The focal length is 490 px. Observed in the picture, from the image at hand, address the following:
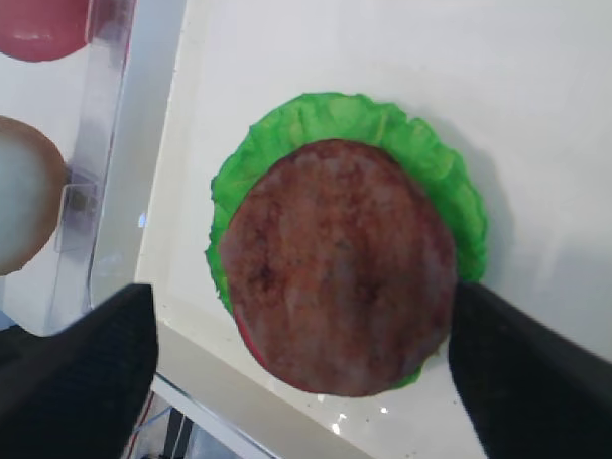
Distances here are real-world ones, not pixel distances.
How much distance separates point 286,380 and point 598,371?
128mm

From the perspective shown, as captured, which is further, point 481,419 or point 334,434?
point 334,434

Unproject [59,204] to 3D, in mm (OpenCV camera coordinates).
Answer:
(-147, -15, 296)

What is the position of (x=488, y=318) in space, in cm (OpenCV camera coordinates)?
(3.7, 1.8, 10.0)

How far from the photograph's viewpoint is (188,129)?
0.853 feet

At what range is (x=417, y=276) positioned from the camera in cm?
15.9

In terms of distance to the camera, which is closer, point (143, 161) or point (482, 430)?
point (482, 430)

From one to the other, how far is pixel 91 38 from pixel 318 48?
5.00 inches

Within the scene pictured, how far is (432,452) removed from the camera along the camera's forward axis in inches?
8.39

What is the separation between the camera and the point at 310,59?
21.7 cm

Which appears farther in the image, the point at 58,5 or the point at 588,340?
the point at 58,5

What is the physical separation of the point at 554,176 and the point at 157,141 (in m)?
0.196

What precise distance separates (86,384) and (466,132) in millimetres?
154

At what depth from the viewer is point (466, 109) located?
186 millimetres

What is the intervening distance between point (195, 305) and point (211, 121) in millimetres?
100

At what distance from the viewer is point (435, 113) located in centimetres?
19.2

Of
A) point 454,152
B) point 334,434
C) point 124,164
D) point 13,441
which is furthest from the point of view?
point 124,164

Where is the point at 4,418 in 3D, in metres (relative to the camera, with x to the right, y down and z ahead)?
(-0.039, 0.024, 0.065)

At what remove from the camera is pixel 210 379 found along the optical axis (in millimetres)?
260

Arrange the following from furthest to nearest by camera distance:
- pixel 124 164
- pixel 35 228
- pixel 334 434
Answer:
1. pixel 35 228
2. pixel 124 164
3. pixel 334 434

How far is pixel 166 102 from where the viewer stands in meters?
0.262

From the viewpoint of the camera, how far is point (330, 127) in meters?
0.194

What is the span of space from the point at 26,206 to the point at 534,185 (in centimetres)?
26.1
